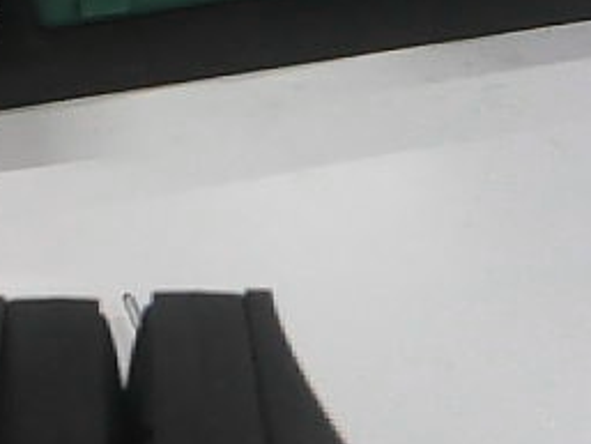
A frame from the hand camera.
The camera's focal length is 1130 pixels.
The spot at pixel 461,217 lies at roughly 60 cm from the camera.
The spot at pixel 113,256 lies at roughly 58 cm from the camera.
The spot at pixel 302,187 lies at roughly 64 cm from the camera.
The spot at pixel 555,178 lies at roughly 64 cm from the camera.
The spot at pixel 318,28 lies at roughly 80 cm from the camera.
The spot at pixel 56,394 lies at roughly 10 cm from the camera.
